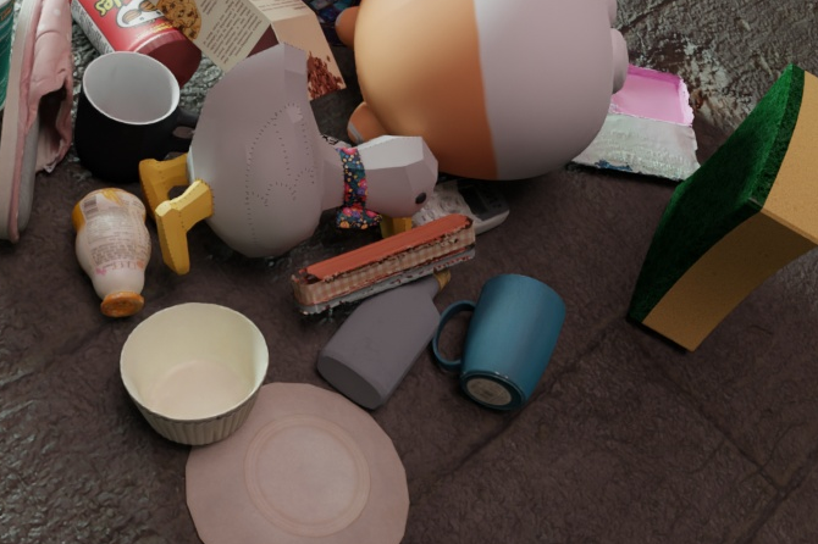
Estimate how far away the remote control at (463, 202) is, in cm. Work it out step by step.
Edges: (425, 201), (509, 213)
Physical size across the line of sight ≈ 8.6 cm
Size in the image = √((509 − 425)² + (213 − 201)²) = 85 px
Focal length ≈ 1120 px
Depth = focal length × physical size ÷ size in the image = 1120 × 8.6 ÷ 85 = 113.3 cm
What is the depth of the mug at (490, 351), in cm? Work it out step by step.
Edges: (533, 278), (472, 401)
Physical size across the line of sight ≈ 12.6 cm
Size in the image = √((533 − 472)² + (401 − 278)²) = 137 px
Depth = focal length × physical size ÷ size in the image = 1120 × 12.6 ÷ 137 = 103.0 cm
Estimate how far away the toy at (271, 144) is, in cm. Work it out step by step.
Edges: (158, 234), (432, 153)
Physical size across the line of sight ≈ 25.4 cm
Size in the image = √((432 − 158)² + (234 − 153)²) = 286 px
Depth = focal length × physical size ÷ size in the image = 1120 × 25.4 ÷ 286 = 99.5 cm
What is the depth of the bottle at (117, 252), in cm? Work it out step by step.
Edges: (102, 188), (126, 317)
Physical size across the line of sight ≈ 11.2 cm
Size in the image = √((126 − 102)² + (317 − 188)²) = 131 px
Depth = focal length × physical size ÷ size in the image = 1120 × 11.2 ÷ 131 = 95.8 cm
